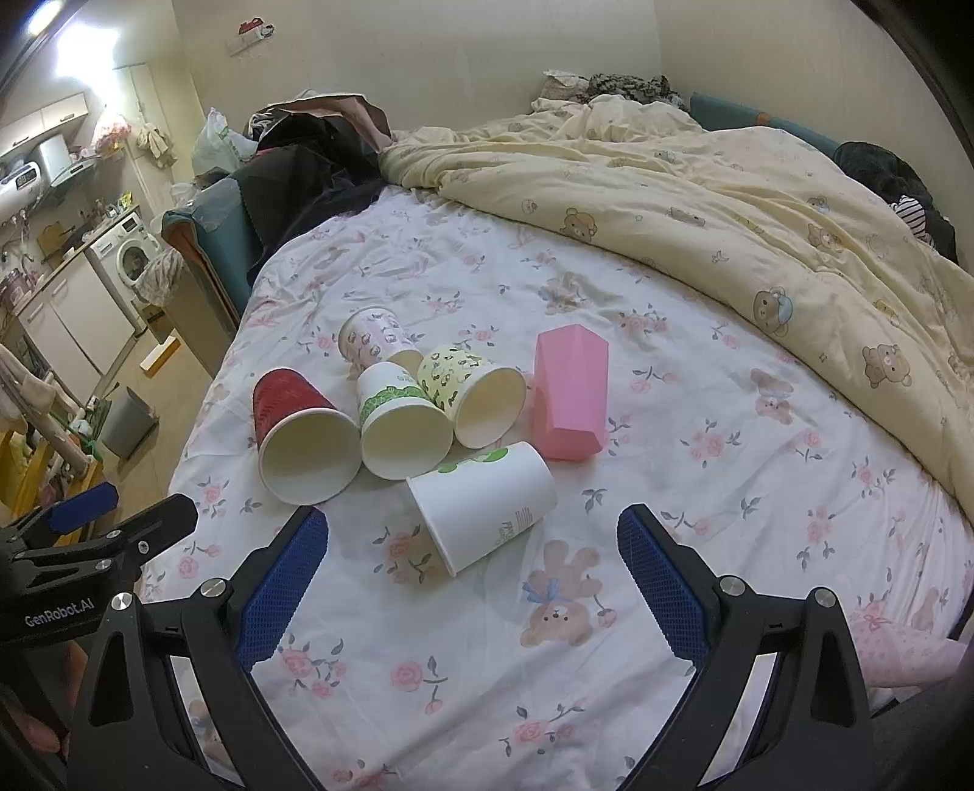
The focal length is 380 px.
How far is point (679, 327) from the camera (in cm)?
34.0
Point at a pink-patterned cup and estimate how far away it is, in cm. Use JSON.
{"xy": [375, 338], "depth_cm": 33.1}
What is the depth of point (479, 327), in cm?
40.9
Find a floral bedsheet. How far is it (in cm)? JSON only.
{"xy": [700, 487], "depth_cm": 24.2}
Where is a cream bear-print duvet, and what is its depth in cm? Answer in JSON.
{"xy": [761, 201], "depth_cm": 40.2}
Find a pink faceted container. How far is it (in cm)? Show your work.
Location: (570, 393)
Edges: (534, 391), (607, 394)
Apparent span = √((607 − 534)² + (394 − 391)²) = 73 px
True span ≈ 5.6 cm
Distance = focal length × true span ÷ apparent span = 380 × 5.6 ÷ 73 = 29.2 cm
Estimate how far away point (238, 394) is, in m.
0.352
